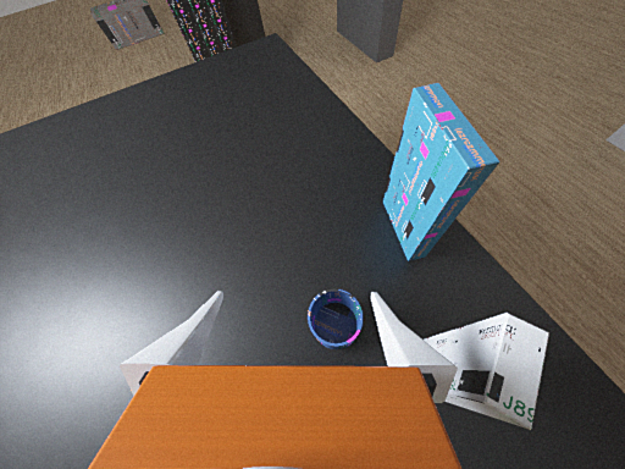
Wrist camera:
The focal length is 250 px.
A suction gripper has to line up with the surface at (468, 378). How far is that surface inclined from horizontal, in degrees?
90
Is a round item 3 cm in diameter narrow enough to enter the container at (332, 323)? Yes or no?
yes
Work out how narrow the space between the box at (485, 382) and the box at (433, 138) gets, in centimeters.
9
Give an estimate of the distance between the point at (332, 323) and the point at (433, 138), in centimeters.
21
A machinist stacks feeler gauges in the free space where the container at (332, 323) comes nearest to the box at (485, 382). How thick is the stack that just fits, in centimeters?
6
